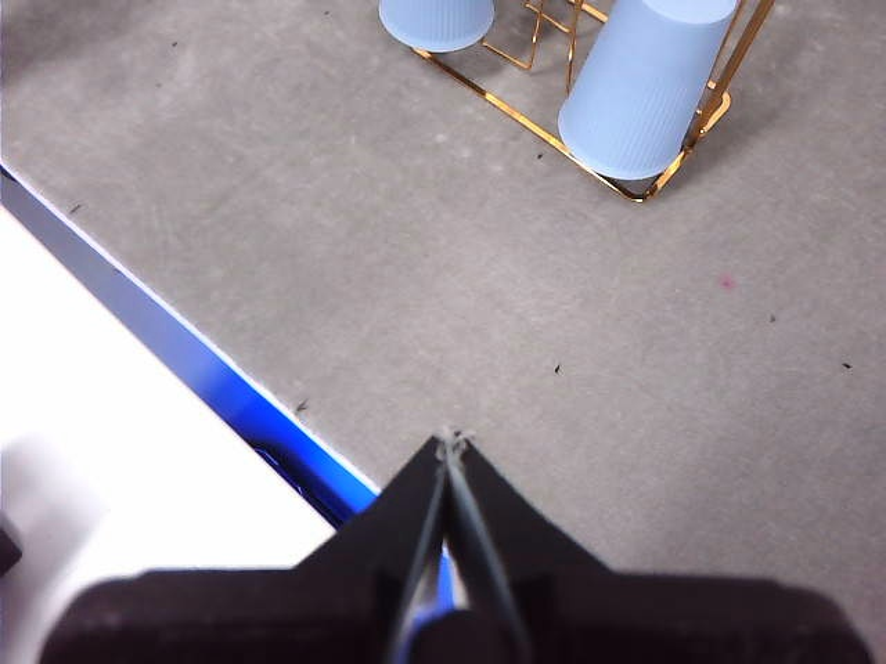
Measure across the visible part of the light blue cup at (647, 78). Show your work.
True size ≈ 6.7 cm
Edges: (590, 55), (699, 99)
Apparent size = sqrt((699 - 590)^2 + (99 - 55)^2) = 118 px
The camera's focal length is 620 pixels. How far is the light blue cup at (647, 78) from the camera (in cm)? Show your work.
Depth = focal length * true size / apparent size = 620 * 6.7 / 118 = 35.2 cm
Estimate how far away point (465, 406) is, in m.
0.384
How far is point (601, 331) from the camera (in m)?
0.404
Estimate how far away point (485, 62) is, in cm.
48.4
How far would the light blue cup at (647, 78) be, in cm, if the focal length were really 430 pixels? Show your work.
Depth = focal length * true size / apparent size = 430 * 6.7 / 118 = 24.4 cm
